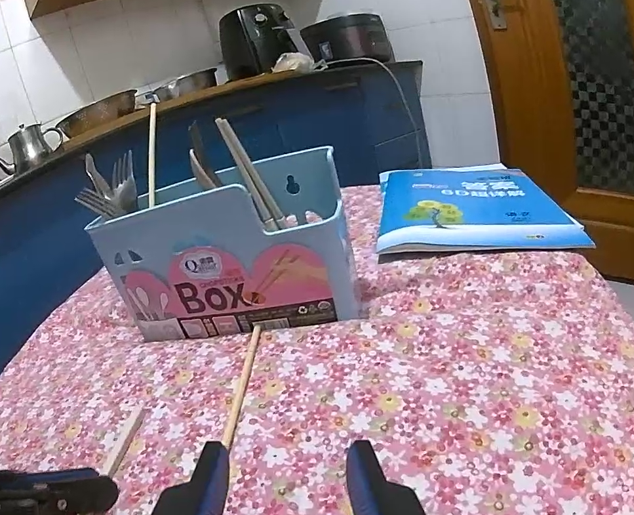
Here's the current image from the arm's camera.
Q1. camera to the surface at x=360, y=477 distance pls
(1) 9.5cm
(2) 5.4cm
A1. (1) 9.5cm

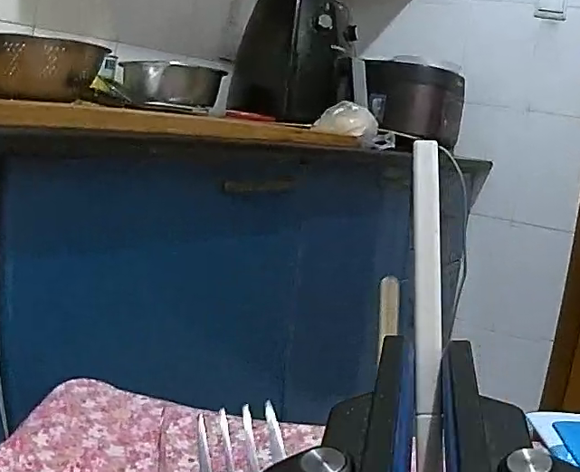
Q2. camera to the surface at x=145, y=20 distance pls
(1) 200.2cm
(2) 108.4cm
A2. (2) 108.4cm

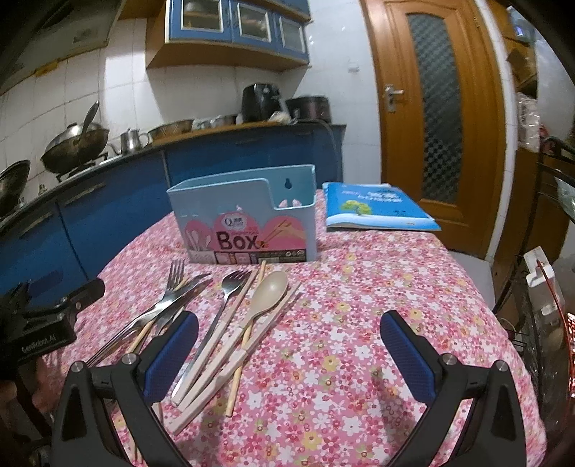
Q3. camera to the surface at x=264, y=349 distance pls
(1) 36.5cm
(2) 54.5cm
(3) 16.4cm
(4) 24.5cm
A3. (3) 16.4cm

